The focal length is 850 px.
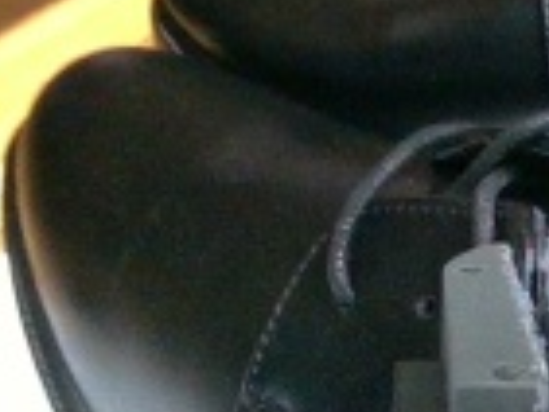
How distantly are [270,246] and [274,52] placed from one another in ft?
0.295

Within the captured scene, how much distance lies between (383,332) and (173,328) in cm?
5.3

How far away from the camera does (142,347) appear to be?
0.583 feet

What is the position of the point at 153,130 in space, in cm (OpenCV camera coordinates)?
(-2.7, -1.7, 20.9)

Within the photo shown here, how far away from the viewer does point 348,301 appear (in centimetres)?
14.2

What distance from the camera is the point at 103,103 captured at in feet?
0.732

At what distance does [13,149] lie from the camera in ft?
0.793

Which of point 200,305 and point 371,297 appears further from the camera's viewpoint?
point 200,305

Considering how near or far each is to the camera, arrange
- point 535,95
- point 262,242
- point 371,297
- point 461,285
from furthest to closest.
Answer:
1. point 535,95
2. point 262,242
3. point 371,297
4. point 461,285

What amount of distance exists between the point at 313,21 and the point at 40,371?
0.373 feet

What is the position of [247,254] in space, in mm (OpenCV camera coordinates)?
(-5, 10, 169)

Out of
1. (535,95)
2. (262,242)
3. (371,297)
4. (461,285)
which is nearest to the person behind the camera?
(461,285)

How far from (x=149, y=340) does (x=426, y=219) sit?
0.065 meters

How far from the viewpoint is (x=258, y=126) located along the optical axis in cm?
20.1

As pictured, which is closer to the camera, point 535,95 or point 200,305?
point 200,305

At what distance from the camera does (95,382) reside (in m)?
0.192

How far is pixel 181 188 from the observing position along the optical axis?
0.191 meters

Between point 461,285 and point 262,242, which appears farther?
point 262,242

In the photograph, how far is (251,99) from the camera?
8.47 inches

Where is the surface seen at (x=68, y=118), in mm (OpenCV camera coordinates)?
(-49, -21, 226)

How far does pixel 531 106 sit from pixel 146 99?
0.097 metres

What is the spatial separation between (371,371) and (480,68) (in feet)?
0.361

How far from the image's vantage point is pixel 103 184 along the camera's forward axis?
20.5 cm
